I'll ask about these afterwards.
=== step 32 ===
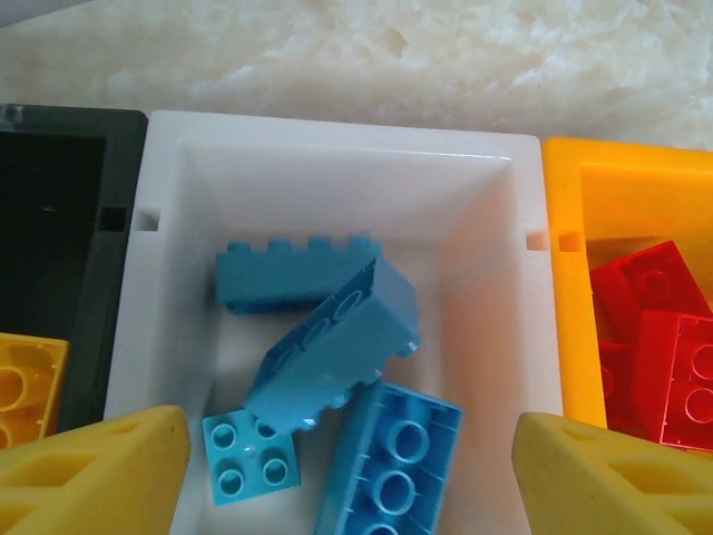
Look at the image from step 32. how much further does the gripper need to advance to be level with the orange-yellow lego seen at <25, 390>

3.1cm

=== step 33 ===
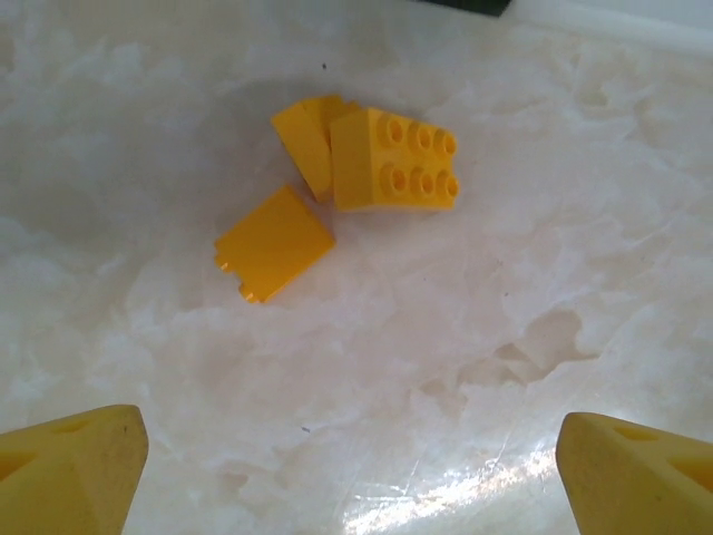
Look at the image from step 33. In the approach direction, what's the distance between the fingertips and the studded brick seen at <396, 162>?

8.2cm

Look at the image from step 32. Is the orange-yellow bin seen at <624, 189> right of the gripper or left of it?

right

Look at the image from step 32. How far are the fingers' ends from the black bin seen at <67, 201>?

15.0cm

